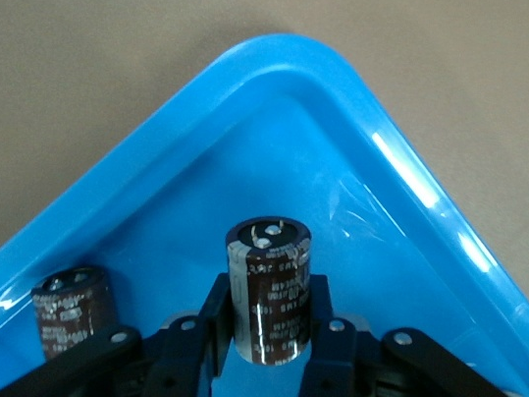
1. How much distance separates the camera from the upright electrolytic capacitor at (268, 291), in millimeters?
~126 millimeters
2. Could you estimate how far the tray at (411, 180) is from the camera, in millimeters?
~153 millimeters
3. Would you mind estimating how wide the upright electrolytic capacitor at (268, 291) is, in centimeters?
~2.8 centimeters
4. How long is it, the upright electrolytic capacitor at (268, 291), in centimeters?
~5.2 centimeters
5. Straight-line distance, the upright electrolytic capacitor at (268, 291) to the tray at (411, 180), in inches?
~2.8 inches
